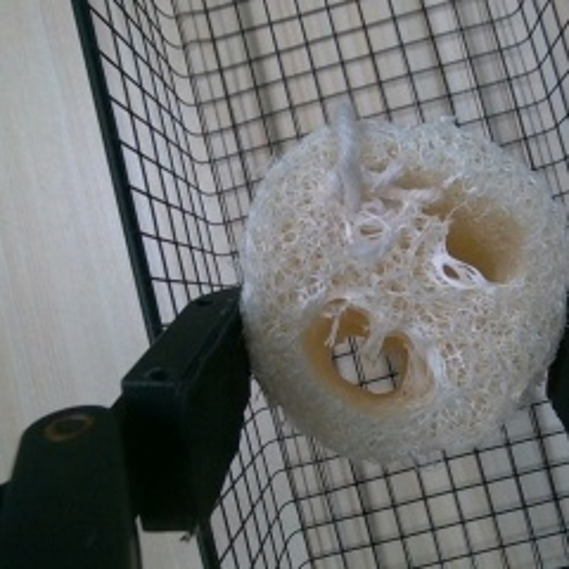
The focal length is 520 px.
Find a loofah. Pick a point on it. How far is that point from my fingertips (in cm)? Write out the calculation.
Where the fingertips would meet: at (390, 314), depth ≈ 11.2 cm
Loofah: at (404, 252), depth ≈ 8.4 cm
Forward = object depth − fingertip depth = 8.4 − 11.2 = -2.8 cm
Right of the fingertips ≈ 0.0 cm
Down from the fingertips ≈ -1.2 cm
Straight-line distance = √(forward² + right² + down²) = √((-2.8)² + 0.0² + (-1.2)²) = 3.0 cm
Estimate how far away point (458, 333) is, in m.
0.083
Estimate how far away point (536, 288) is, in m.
0.084
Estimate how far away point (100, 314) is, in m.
0.219
